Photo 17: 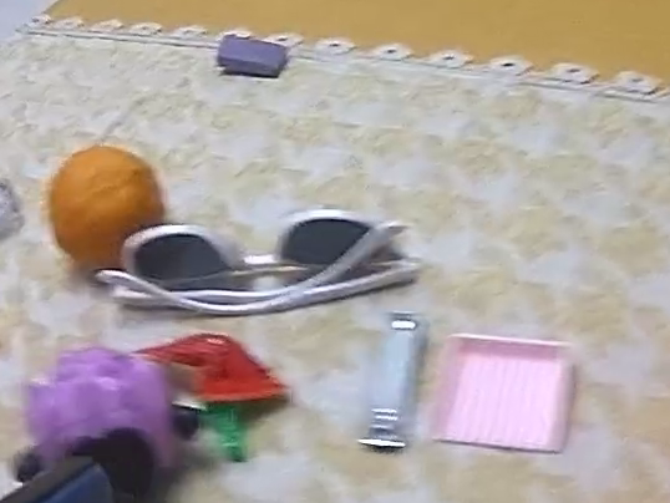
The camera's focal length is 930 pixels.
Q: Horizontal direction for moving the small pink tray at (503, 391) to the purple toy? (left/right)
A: left
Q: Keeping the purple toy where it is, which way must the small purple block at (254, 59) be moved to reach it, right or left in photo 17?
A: left
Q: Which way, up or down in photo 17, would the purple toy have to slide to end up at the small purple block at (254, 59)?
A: up
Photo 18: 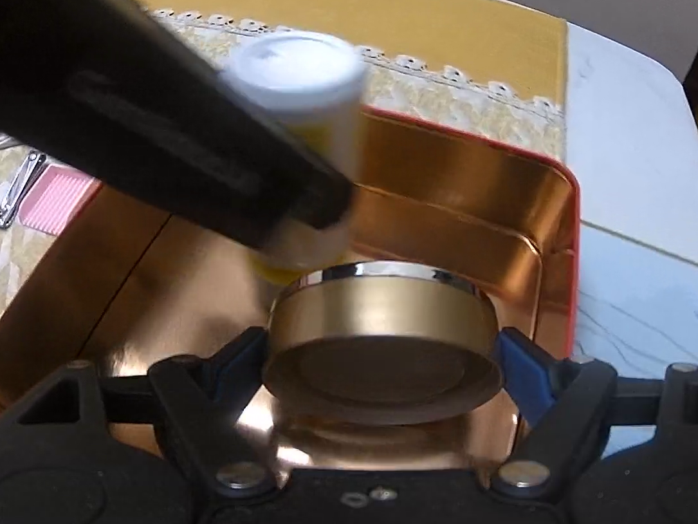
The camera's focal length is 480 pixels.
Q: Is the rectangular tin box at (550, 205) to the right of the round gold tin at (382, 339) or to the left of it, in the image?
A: right
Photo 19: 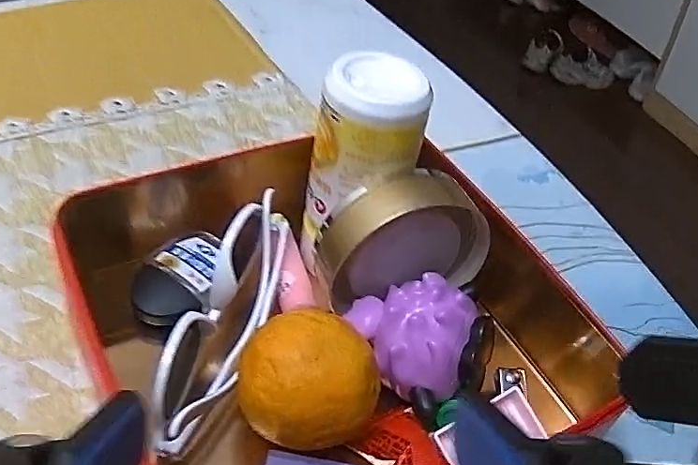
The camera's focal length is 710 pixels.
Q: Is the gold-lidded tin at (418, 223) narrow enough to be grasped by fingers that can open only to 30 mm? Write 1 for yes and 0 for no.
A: 0
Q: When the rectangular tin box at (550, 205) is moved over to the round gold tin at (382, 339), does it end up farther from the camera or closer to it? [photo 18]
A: closer
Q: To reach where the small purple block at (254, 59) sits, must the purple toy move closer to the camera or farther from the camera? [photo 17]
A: farther
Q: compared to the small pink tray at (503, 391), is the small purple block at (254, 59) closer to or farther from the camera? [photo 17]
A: farther
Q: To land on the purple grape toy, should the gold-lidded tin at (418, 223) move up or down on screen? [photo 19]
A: down
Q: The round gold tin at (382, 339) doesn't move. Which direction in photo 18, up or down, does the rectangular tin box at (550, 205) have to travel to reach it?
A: down
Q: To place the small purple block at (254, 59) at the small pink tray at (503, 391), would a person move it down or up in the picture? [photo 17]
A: down
